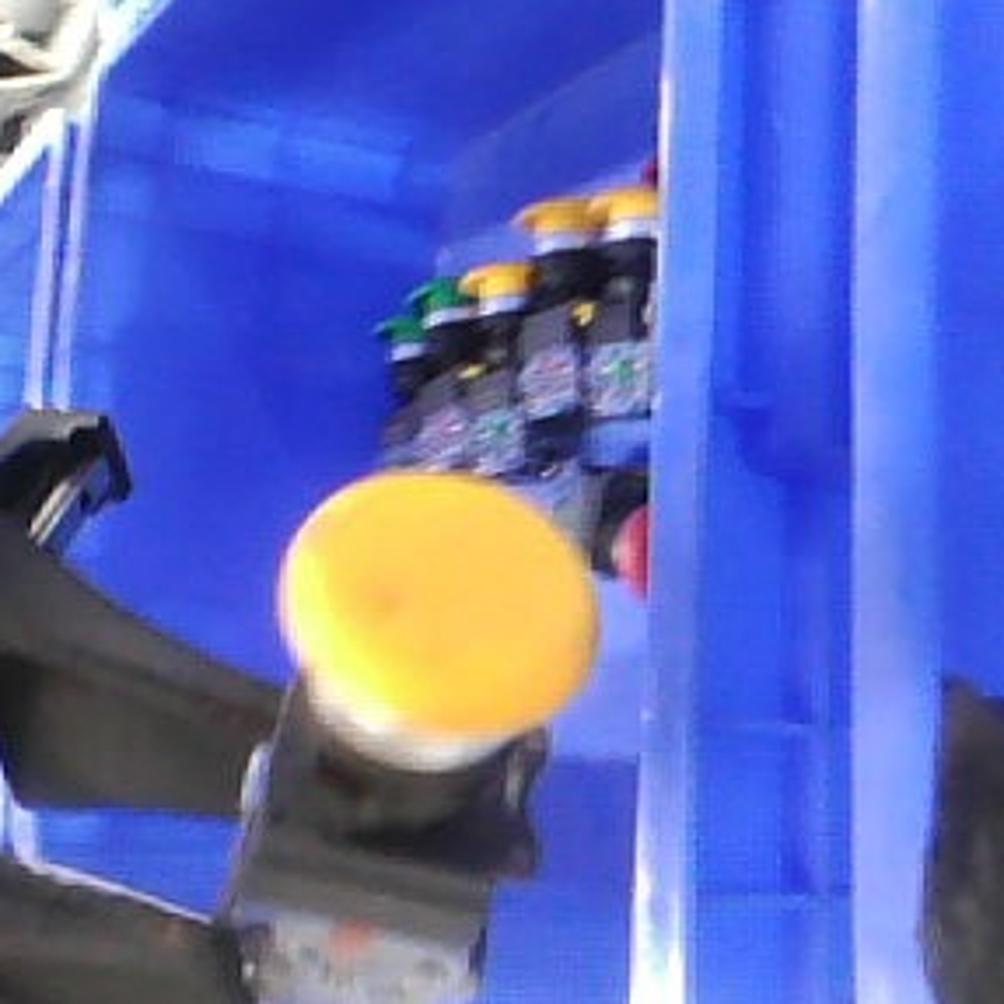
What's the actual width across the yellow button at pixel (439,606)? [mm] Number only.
36
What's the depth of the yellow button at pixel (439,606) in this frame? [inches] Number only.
7.4
